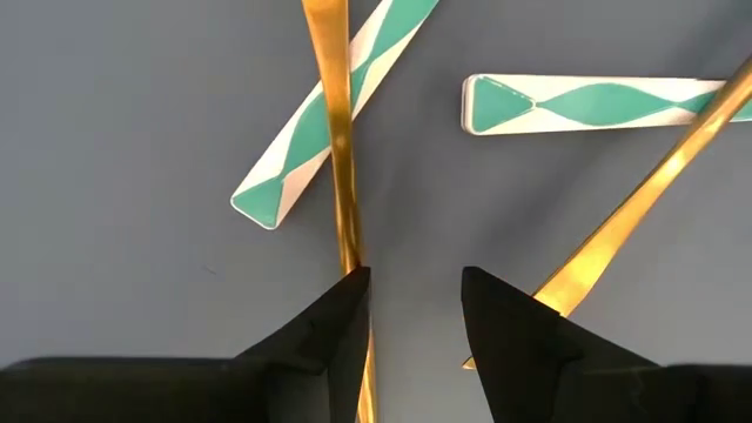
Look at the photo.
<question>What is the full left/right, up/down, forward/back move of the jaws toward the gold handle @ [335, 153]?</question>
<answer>0.9 in to the left, 1.4 in up, 0.2 in forward.</answer>
